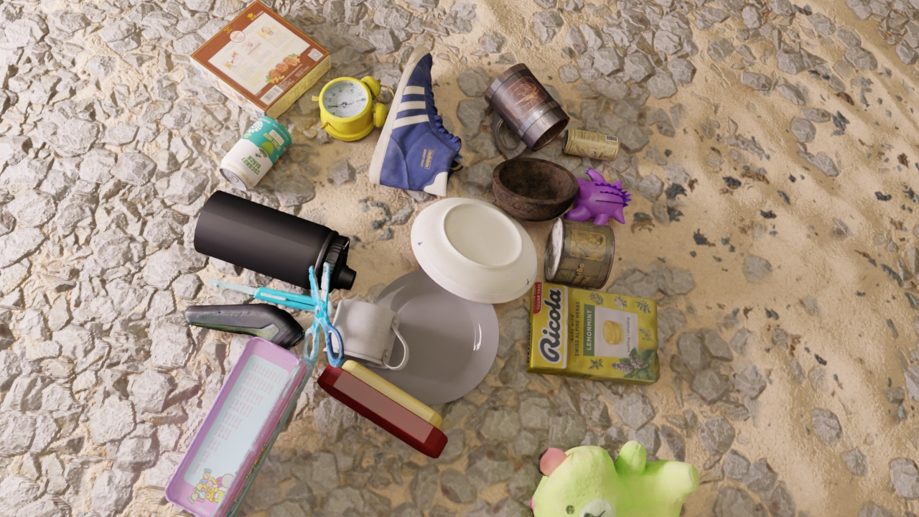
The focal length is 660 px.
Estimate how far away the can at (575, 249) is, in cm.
90.7
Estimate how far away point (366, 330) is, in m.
0.781
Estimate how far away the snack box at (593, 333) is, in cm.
89.2
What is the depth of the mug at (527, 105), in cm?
99.1
